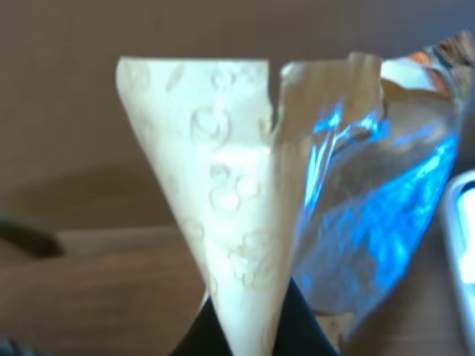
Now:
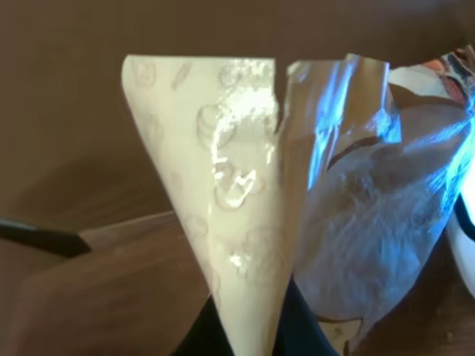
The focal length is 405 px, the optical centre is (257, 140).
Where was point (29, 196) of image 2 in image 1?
[29, 189]
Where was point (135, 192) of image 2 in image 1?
[142, 206]
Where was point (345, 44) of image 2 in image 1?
hidden
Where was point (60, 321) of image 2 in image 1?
[28, 321]
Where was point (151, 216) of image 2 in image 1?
[144, 230]
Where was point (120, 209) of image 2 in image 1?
[117, 218]
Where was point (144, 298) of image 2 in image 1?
[134, 309]
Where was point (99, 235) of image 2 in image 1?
[79, 239]
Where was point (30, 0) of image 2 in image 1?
[159, 33]
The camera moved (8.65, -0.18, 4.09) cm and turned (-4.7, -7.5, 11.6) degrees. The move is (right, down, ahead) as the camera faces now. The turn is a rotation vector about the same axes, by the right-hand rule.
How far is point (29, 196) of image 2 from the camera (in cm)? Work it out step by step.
In image 1: (29, 189)
Lens distortion: small
With the camera's turn undone = (29, 189) rotated by (4.7, 7.5, -11.6) degrees = (106, 190)
Parallax in x = 106 - 29 = 77 px
Pixels from centre = 106 - 257 = -151 px
Depth = (focal length × move right - pixels from centre × move ahead) / parallax = (405 × 8.65 - (-151) × 4.09) / 77 = (3503.25 - (-617.59)) / 77 = 4120.84 / 77 = 53.5 cm
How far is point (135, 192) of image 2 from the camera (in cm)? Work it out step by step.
In image 1: (142, 206)
Lens distortion: small
With the camera's turn undone = (142, 206) rotated by (4.7, 7.5, -11.6) degrees = (210, 187)
Parallax in x = 210 - 135 = 75 px
Pixels from centre = 210 - 257 = -47 px
Depth = (focal length × move right - pixels from centre × move ahead) / parallax = (405 × 8.65 - (-47) × 4.09) / 75 = (3503.25 - (-192.23)) / 75 = 3695.48 / 75 = 49.3 cm
